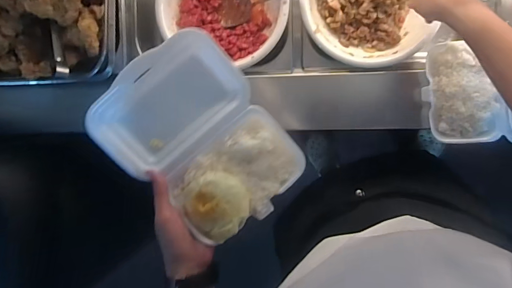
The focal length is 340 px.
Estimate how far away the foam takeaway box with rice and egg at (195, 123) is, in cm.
42.2
